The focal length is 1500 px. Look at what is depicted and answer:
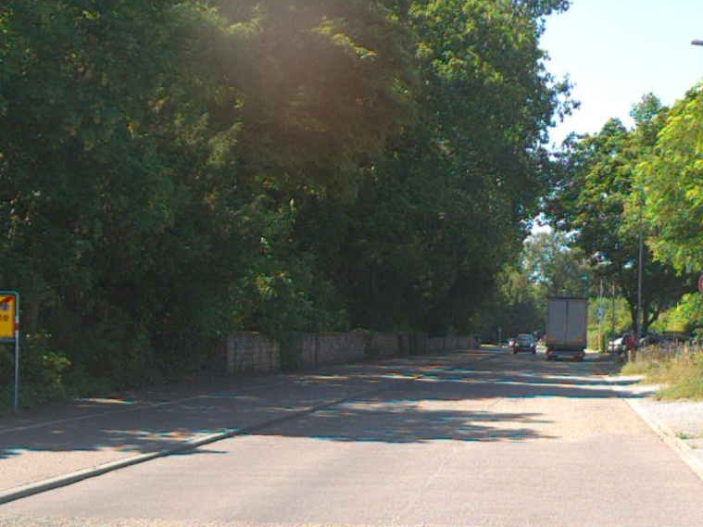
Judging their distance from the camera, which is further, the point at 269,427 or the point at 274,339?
the point at 274,339

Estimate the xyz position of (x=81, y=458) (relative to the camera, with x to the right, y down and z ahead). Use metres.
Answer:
(-2.92, 2.04, 16.80)

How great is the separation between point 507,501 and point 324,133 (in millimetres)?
28273

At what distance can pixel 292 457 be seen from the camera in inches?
722

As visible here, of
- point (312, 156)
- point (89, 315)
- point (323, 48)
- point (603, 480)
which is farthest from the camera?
point (312, 156)

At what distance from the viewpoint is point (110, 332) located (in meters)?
32.0

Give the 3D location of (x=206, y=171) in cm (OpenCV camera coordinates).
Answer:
(-280, -170, 3021)

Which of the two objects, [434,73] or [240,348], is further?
[434,73]

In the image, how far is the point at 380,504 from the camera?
13.1 meters

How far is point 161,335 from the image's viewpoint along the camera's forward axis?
125 ft

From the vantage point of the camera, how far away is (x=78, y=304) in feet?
99.5

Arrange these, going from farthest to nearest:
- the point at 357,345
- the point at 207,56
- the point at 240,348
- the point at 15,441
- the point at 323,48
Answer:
1. the point at 357,345
2. the point at 240,348
3. the point at 323,48
4. the point at 207,56
5. the point at 15,441

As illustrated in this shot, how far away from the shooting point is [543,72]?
76.9m

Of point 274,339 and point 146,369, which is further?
point 274,339

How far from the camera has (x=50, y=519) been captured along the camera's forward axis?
39.8 ft

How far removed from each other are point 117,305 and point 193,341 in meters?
6.51

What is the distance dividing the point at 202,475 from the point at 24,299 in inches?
427

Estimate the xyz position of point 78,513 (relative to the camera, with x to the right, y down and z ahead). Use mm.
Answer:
(-2194, 1937, 12450)

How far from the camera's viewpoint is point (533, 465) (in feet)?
58.8

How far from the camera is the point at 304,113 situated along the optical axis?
3720 centimetres

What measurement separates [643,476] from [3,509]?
24.5 feet

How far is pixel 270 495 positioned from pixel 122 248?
1450 centimetres

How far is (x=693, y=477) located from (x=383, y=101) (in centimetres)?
2663
